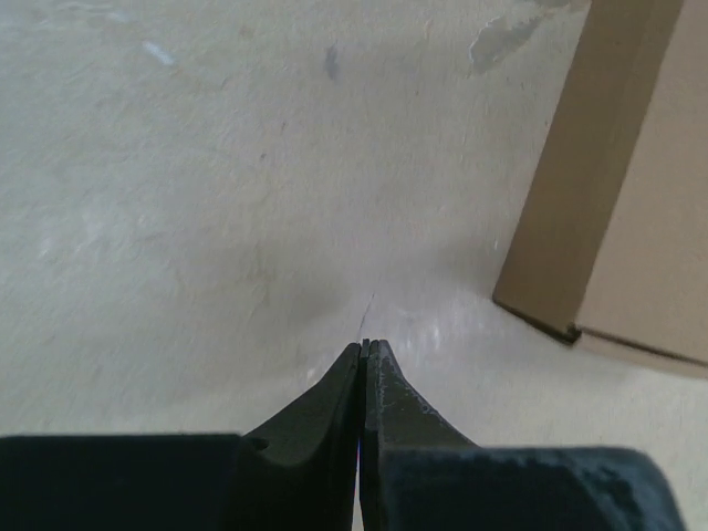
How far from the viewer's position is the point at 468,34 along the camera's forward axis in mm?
169

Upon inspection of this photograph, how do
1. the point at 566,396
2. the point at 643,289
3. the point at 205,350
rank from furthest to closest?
the point at 566,396, the point at 205,350, the point at 643,289

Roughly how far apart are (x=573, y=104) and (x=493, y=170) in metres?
0.04

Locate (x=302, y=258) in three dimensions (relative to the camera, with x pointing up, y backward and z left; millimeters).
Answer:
(2, -169, 18)

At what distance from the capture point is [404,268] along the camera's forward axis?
17.8cm

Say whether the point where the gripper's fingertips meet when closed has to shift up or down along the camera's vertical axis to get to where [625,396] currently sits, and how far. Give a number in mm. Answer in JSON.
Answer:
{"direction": "down", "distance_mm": 38}

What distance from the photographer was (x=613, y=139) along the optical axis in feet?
0.48

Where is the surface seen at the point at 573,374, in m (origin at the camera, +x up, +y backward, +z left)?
(-0.049, -0.206, -0.099)

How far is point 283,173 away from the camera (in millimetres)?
162

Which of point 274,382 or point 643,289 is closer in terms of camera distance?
point 643,289

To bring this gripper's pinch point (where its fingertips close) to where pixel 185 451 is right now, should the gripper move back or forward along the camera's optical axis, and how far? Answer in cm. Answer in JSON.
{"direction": "back", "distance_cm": 11.3}

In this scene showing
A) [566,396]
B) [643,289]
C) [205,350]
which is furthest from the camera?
[566,396]

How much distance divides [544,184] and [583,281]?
50 millimetres

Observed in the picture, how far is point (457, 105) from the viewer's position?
0.17m

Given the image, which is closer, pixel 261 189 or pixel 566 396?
pixel 261 189

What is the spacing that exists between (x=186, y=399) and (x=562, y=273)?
13.5 cm

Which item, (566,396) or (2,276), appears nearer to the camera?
(2,276)

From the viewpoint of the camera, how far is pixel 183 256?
15.9 cm

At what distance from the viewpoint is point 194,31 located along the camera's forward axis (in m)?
0.15

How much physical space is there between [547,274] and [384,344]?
0.06 m

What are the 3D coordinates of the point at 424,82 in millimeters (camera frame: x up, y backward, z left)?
(65, -168, -25)

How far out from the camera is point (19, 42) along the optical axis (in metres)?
0.14

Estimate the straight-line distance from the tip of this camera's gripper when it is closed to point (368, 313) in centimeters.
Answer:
3.1

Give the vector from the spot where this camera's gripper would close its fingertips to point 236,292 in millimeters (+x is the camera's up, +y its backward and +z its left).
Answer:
(16, -17, 45)

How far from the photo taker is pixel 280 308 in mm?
170

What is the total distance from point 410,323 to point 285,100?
0.09 meters

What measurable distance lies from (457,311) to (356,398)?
0.07 meters
